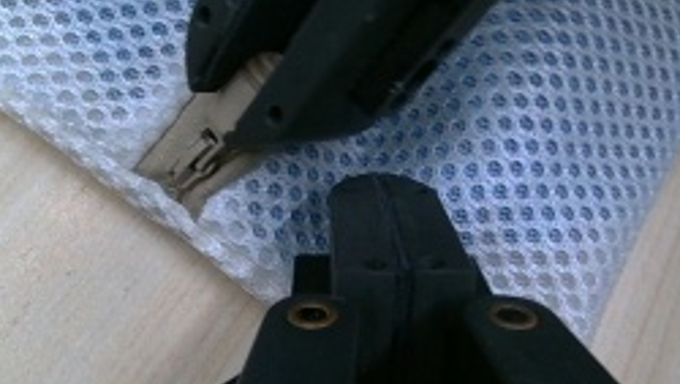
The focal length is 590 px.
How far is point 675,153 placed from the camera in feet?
0.428

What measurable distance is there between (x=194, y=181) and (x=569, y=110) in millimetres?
74

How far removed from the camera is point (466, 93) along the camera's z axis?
118 mm

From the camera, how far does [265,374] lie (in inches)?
1.89

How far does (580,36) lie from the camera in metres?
0.120

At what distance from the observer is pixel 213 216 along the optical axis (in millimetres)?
109

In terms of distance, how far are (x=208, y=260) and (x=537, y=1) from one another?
8.2 centimetres

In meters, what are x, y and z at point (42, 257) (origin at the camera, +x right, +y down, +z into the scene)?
(-0.055, 0.012, 0.108)

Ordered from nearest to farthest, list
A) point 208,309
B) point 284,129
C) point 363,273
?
point 363,273 < point 284,129 < point 208,309

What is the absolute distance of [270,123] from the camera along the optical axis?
8.8 centimetres

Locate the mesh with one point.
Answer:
(580, 104)

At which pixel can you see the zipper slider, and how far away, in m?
[194,159], 0.107 m

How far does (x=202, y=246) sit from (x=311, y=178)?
24 mm

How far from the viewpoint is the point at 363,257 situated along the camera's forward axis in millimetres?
67

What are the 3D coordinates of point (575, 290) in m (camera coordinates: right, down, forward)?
(0.043, 0.018, 0.108)

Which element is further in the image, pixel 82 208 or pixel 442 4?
pixel 82 208

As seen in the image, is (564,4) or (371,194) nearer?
(371,194)

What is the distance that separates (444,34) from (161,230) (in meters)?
0.065

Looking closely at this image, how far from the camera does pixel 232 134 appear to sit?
0.305ft
